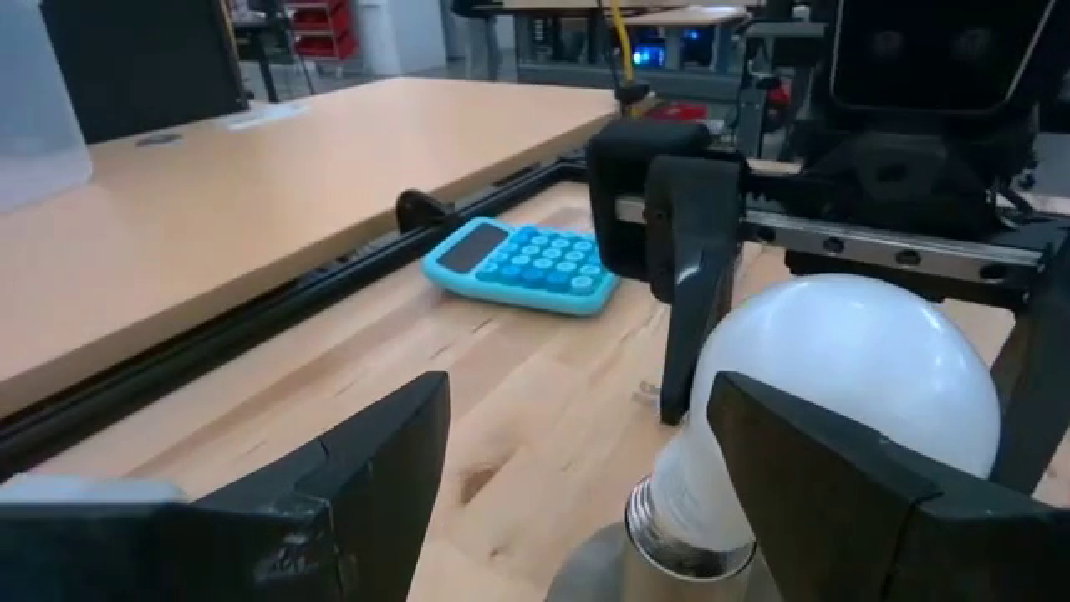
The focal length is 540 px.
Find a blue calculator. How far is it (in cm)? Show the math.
Location: (529, 266)
Endpoints: (433, 251), (618, 280)
Size in the image = √((618 − 433)² + (280 − 251)²) = 187 px
Actual size ≈ 15.9 cm
Distance = focal length × actual size ÷ size in the image = 540 × 15.9 ÷ 187 = 45.9 cm
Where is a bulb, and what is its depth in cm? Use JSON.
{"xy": [838, 335], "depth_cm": 10.9}
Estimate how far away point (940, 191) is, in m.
0.160
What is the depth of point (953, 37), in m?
0.146
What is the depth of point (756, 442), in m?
0.091
